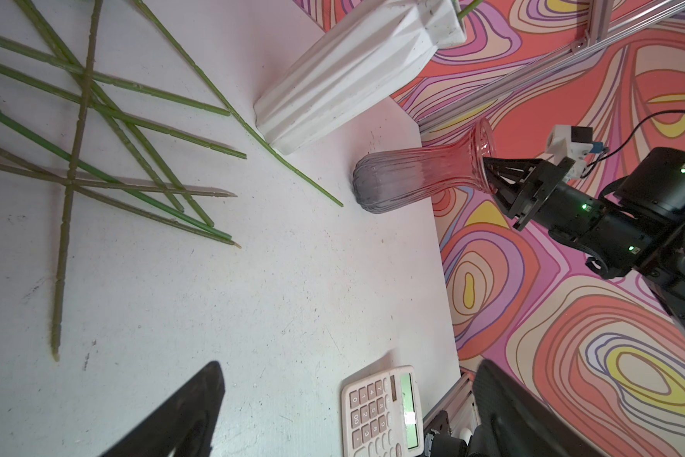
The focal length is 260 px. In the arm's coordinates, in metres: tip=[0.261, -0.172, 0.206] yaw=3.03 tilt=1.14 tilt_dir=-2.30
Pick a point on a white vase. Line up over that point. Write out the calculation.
White vase: pixel (379, 47)
Where the gripper would land: (154, 358)
Gap right in the picture ≈ 0.059 m
Gap up in the picture ≈ 0.235 m
Picture right, in the arm's axes = (cos(yaw), sin(yaw)) = (cos(3.03), sin(3.03)) = (-0.994, 0.111)
Picture up, in the arm's axes = (-sin(yaw), cos(yaw)) = (-0.111, -0.994)
Move = gap right × picture right + gap up × picture up = 0.059 × (-0.994, 0.111) + 0.235 × (-0.111, -0.994) = (-0.085, -0.227) m
Target = tip + move = (0.261, -0.172) + (-0.085, -0.227) = (0.176, -0.399) m
Distance to move = √((-0.085)² + (-0.227)²) = 0.242 m
Lined up before moving (within 0.02 m)? 0.242 ≥ 0.02, so no
